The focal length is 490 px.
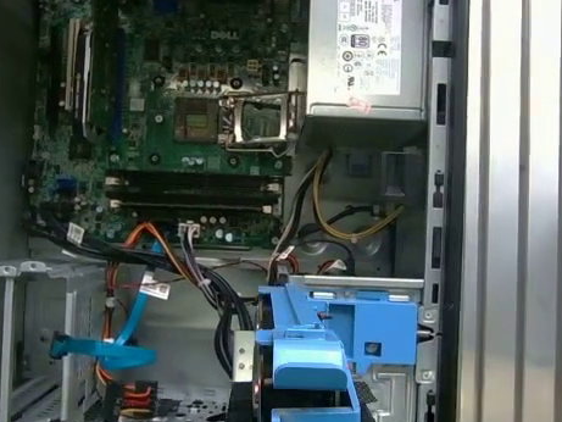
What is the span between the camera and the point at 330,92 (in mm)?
321

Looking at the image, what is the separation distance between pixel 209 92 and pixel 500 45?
295 millimetres

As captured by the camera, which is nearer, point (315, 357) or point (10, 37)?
point (315, 357)

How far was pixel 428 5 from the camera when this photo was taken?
12.72 inches

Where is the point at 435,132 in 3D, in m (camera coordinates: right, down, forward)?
(0.099, -0.050, 0.313)

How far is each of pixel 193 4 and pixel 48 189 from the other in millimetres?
225

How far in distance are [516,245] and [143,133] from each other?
15.00 inches

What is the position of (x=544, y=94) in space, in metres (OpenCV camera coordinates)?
(0.263, -0.116, 0.491)

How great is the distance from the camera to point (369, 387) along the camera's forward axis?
1.024ft

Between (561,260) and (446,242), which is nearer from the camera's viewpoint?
(446,242)

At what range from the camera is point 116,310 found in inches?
16.08

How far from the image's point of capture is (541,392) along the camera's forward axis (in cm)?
48.1

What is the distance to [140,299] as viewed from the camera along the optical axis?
0.402 metres

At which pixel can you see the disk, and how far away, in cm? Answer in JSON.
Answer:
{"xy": [309, 346], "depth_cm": 13.2}

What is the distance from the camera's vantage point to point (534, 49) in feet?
1.614

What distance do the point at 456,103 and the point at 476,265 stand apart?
0.742 feet

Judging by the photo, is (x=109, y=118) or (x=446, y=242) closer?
(x=446, y=242)

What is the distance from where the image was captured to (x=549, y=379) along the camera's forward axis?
0.482 m
